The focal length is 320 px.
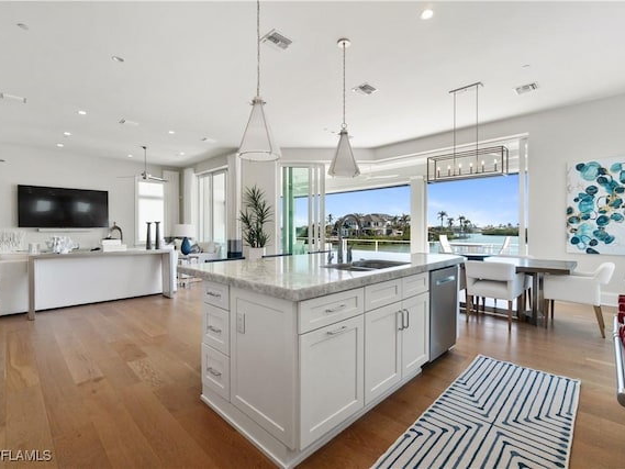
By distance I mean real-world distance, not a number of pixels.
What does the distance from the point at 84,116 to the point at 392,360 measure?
19.0ft

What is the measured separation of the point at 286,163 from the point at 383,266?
16.7 ft

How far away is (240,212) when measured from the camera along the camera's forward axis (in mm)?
7161

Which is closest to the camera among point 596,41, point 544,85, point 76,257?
point 596,41

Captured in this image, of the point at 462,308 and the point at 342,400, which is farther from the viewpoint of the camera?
the point at 462,308

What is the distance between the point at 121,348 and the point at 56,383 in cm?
68

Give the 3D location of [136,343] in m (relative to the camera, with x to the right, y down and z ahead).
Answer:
(-1.74, 1.09, 3.27)

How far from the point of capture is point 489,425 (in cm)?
181

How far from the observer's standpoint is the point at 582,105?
442 centimetres

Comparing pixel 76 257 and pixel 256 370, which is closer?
pixel 256 370

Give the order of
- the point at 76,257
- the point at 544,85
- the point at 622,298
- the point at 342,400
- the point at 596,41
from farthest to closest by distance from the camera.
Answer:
the point at 76,257 > the point at 544,85 > the point at 596,41 > the point at 342,400 > the point at 622,298

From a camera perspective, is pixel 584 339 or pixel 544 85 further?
pixel 544 85

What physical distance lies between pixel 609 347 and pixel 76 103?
696 centimetres

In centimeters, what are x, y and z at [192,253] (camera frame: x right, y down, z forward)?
(-273, 43, 749)

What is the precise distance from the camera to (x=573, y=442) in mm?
1647

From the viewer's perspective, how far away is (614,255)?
4.24 m

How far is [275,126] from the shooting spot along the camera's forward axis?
5585mm

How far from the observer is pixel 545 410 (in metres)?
1.93

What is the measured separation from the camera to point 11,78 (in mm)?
3827

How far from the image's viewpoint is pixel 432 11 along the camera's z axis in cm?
257

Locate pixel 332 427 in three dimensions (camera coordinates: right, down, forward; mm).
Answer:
(107, 1007, 1659)

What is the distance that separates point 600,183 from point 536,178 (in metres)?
0.79

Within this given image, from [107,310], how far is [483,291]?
4949 millimetres
